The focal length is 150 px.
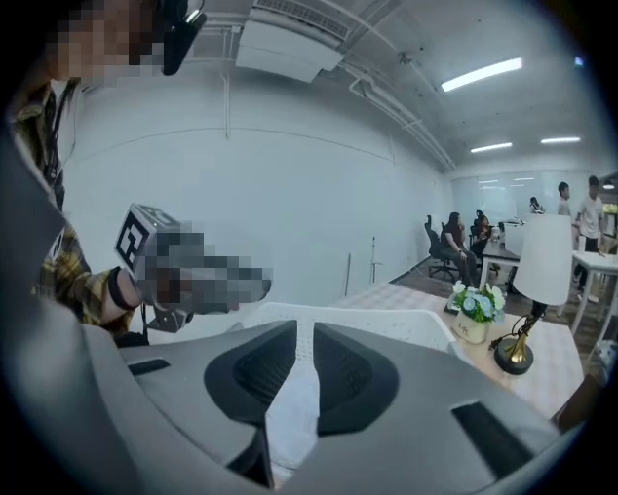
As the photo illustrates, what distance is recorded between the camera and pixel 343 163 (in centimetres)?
163.0

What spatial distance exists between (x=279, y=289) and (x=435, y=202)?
4.559m

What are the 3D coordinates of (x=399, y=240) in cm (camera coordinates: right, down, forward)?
(154.2, -12.4, 229.4)

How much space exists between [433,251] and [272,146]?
10.074 ft

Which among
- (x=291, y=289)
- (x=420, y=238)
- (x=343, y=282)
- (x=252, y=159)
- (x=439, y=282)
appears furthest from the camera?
(x=420, y=238)

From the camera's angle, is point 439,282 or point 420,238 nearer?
point 439,282

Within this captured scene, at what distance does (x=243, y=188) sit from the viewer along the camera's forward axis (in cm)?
114.3

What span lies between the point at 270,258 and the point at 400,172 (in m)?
2.677

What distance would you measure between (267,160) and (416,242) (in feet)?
10.095

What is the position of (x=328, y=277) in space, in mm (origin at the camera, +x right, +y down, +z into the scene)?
(212, 332, 1615)

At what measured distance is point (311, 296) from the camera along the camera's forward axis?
5.031 feet

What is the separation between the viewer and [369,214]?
6.178 feet

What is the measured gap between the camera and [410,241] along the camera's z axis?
2521 mm

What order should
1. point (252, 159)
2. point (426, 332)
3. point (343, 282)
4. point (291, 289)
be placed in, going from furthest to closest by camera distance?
1. point (343, 282)
2. point (291, 289)
3. point (252, 159)
4. point (426, 332)

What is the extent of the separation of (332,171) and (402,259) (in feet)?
6.410

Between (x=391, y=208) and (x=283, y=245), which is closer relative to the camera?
(x=283, y=245)

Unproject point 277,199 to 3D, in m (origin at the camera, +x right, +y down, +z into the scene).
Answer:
(-0.289, -0.441, 1.292)

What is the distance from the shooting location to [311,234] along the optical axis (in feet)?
4.855

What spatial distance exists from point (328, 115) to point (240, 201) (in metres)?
1.578

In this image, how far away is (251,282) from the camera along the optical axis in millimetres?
141

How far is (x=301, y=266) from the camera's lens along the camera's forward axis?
145.3 cm

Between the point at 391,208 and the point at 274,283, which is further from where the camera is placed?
the point at 391,208

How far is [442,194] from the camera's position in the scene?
3.658m
